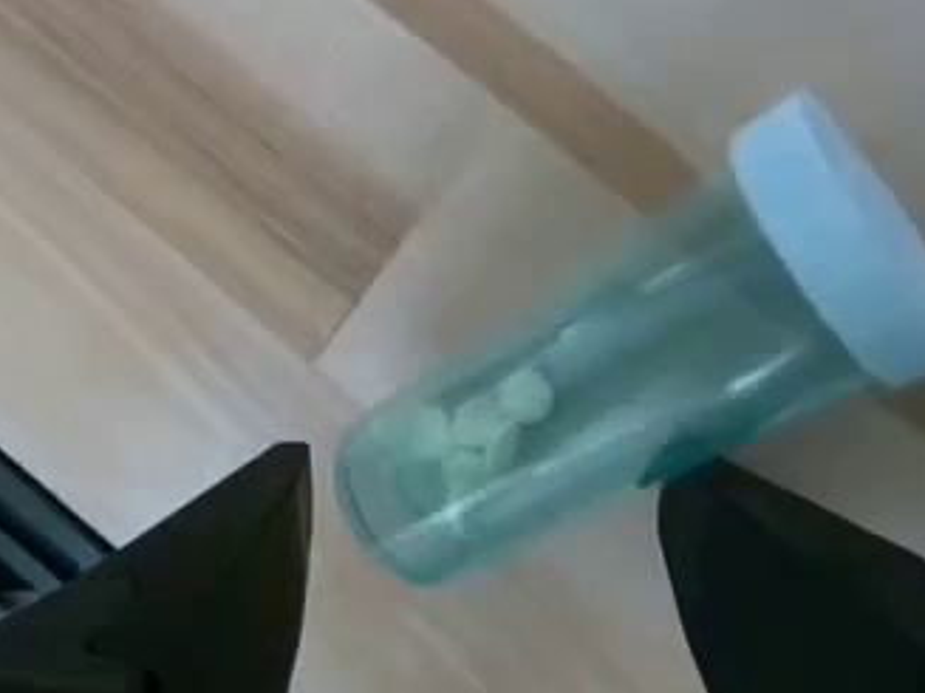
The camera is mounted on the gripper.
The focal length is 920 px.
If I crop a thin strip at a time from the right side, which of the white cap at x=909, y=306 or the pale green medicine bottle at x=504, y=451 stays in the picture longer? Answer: the pale green medicine bottle
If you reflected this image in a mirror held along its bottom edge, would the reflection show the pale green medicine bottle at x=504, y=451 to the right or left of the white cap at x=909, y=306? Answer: left
